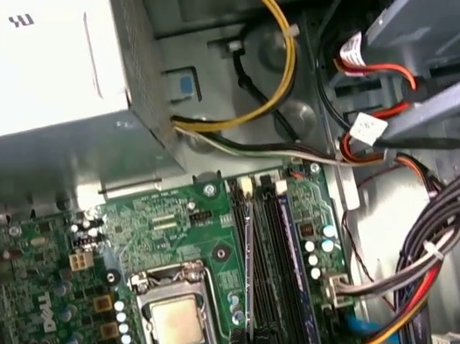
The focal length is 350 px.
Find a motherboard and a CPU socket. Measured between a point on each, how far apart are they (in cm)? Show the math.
Motherboard: at (113, 292), depth ~ 22.9 cm
CPU socket: at (175, 294), depth ~ 22.6 cm
Difference across the image ~ 4.2 cm
Depth difference = 22.9 - 22.6 = 0.3 cm
Total distance = sqrt(difference across the image**2 + depth difference**2) = sqrt(4.2**2 + 0.3**2) = 4.2 cm
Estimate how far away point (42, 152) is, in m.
0.12
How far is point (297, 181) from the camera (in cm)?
23.5
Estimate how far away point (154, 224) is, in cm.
23.3
